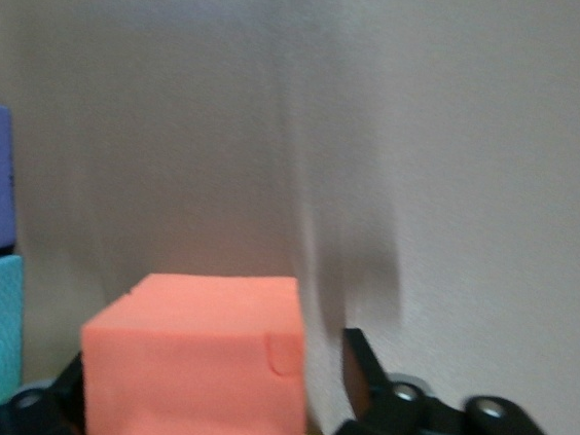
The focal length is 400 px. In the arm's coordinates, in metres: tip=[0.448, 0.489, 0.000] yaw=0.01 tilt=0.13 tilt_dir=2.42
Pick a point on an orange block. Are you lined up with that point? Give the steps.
Orange block: pixel (194, 357)
Going straight down, the gripper lands at: (230, 337)
Offset right in the image ≈ 0.000 m
Offset up in the image ≈ 0.018 m, after correcting for the viewing angle (in raw pixels, the point is below the landing spot)
Image right, in the arm's axes = (cos(yaw), sin(yaw)) = (cos(0.01), sin(0.01)) = (1.000, 0.010)
Image up, in the arm's axes = (-sin(yaw), cos(yaw)) = (-0.010, 1.000)
Move = offset right · image right + offset up · image up = 0.000 · (1.000, 0.010) + 0.018 · (-0.010, 1.000) = (0.000, 0.018) m
Target = tip + move = (0.448, 0.489) + (0.000, 0.018) = (0.448, 0.507) m
Length of the move = √(0.000² + 0.018²) = 0.018 m
Lined up (within 0.02 m)? 0.018 < 0.02, so yes
